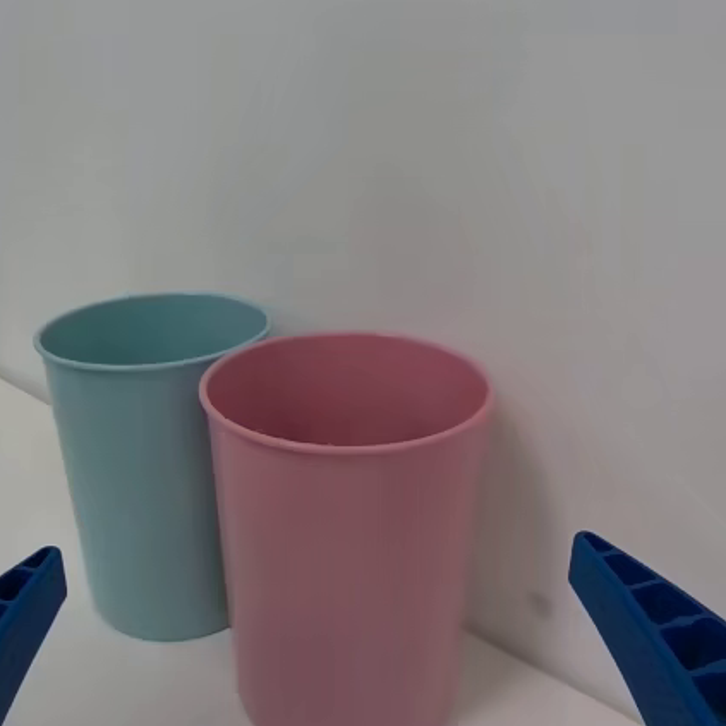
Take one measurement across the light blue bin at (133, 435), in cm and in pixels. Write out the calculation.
True span ≈ 26.2 cm
Opposite edges: (151, 296), (151, 637)
Span in pixels = 637 - 296 = 341 px
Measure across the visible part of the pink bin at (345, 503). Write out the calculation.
True span ≈ 13.7 cm
Opposite edges: (223, 550), (467, 550)
Span in pixels = 467 - 223 = 244 px
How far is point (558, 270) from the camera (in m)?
0.379
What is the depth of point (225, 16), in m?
0.483
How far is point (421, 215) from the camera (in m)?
0.426
